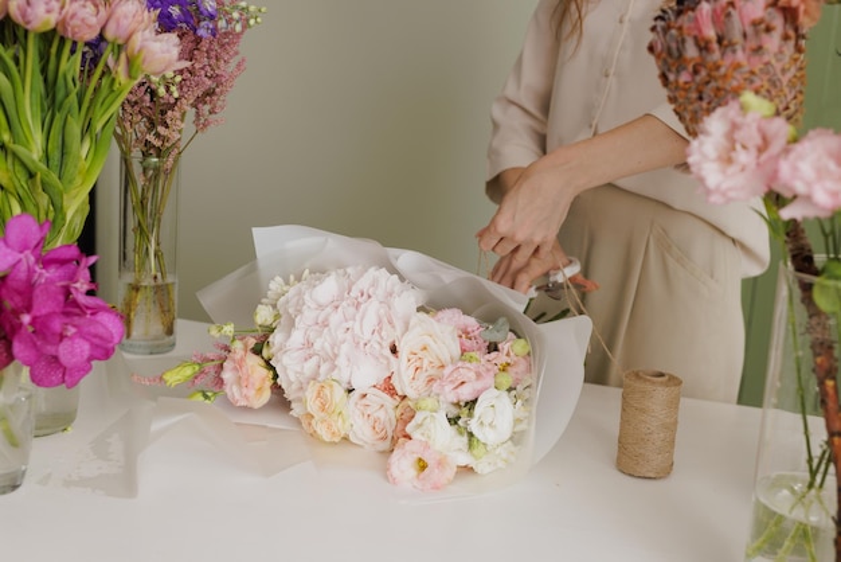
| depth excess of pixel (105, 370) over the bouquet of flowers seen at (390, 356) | 0.27 meters. |
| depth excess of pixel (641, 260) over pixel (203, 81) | 0.40 meters. |
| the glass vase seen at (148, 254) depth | 1.89 meters. |
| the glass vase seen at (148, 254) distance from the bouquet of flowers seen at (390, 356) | 0.47 meters. |
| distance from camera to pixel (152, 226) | 1.89 meters. |
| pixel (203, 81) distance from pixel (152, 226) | 0.20 meters. |
